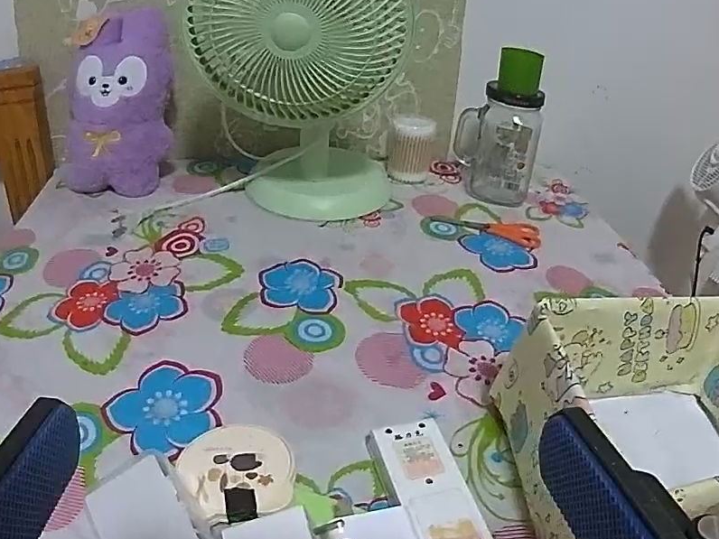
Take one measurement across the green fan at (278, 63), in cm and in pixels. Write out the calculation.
True size ≈ 20.0 cm
Edge pixels: (196, 63), (404, 63)
Size in the image = 404 - 196 = 208 px
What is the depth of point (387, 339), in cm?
44.2
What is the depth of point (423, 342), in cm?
43.9
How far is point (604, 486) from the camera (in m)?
0.080
